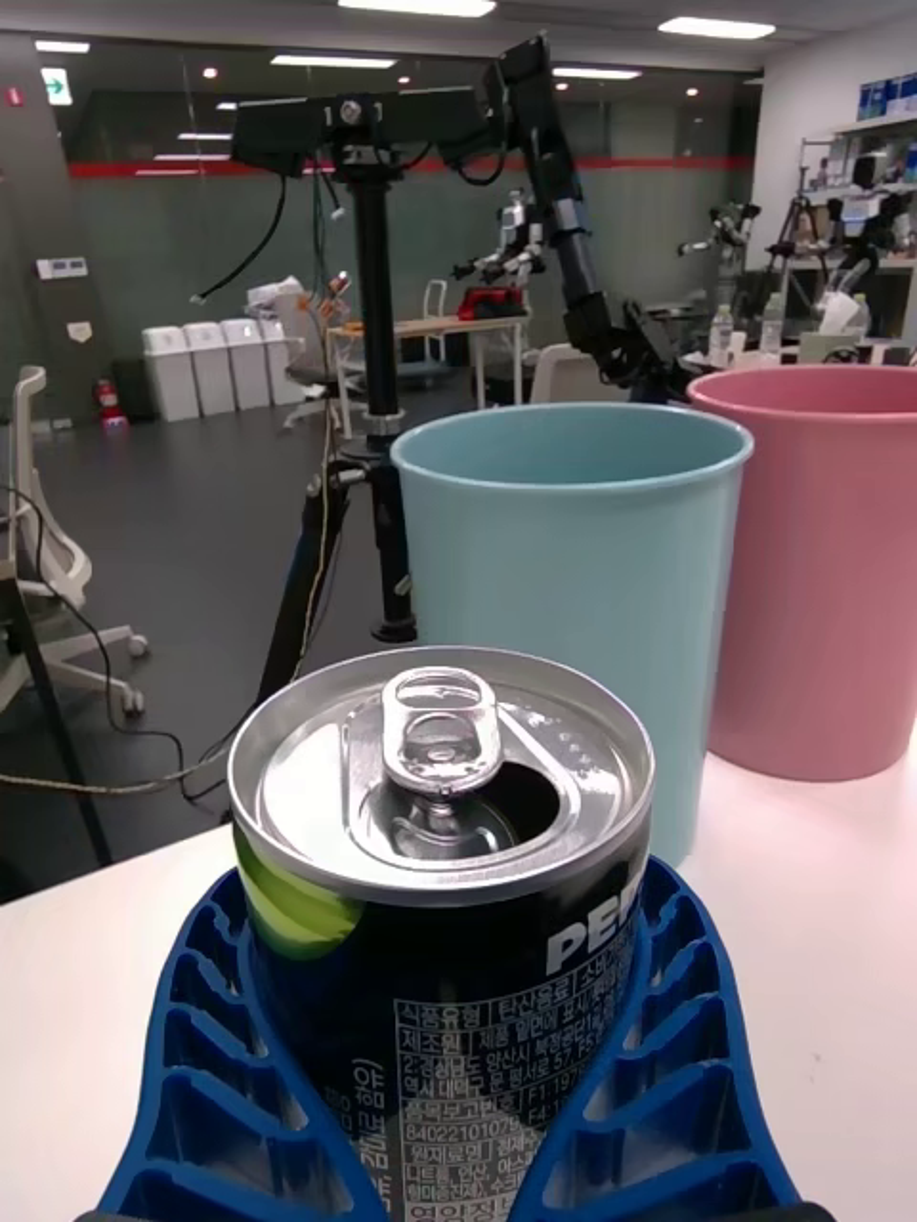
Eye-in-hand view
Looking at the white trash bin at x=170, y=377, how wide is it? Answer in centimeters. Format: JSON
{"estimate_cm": 34.9}
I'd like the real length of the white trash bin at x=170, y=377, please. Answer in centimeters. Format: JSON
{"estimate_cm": 67.9}
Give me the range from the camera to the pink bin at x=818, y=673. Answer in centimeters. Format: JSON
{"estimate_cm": 42.1}
